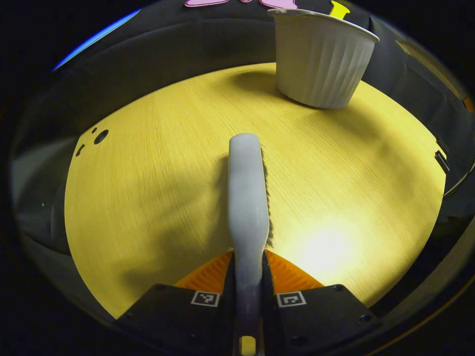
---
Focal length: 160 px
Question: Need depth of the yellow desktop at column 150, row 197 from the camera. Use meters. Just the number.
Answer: 0.156

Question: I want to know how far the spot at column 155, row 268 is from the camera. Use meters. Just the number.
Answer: 0.122

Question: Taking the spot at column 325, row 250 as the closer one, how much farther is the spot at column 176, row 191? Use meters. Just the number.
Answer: 0.037

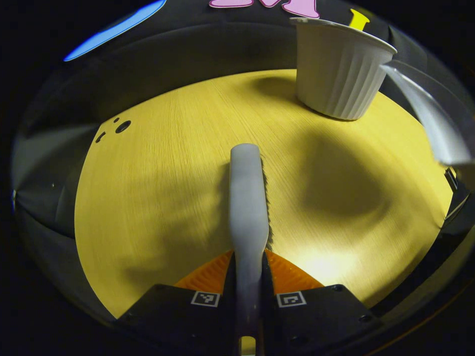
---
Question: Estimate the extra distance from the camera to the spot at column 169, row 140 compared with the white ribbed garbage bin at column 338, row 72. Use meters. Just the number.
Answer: 0.079

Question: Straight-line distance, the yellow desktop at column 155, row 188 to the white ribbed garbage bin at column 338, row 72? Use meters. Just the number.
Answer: 0.284

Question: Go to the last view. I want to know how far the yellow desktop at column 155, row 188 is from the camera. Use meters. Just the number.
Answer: 0.174

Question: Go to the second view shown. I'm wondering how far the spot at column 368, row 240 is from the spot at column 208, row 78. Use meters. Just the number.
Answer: 0.436

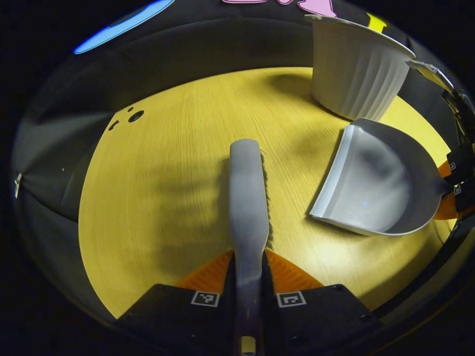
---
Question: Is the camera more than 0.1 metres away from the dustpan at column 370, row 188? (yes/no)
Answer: Yes.

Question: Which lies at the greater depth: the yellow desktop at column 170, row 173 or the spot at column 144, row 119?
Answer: spot at column 144, row 119

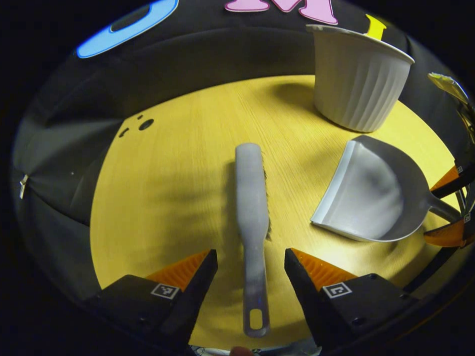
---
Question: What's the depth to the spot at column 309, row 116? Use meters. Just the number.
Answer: 0.229

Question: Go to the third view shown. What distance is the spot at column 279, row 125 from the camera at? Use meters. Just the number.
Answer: 0.195

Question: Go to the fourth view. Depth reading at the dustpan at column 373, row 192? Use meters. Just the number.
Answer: 0.149

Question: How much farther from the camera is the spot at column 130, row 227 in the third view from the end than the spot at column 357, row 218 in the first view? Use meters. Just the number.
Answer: 0.024

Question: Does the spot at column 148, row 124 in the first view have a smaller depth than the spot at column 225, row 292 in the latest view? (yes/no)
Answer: No.

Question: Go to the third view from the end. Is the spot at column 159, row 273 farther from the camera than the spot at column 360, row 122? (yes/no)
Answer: No.

